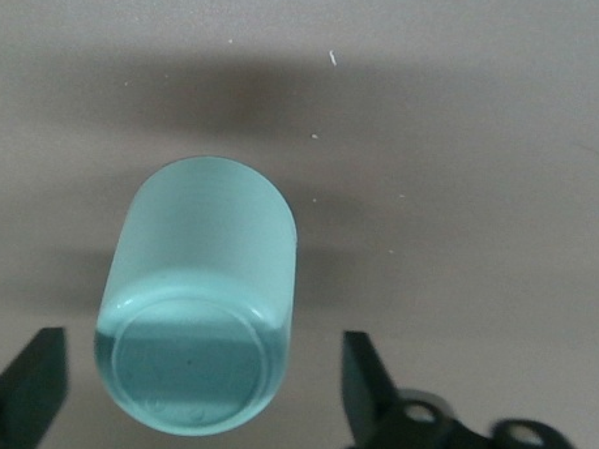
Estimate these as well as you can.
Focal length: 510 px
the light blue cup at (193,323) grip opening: 5.7 cm
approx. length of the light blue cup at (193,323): 10.1 cm
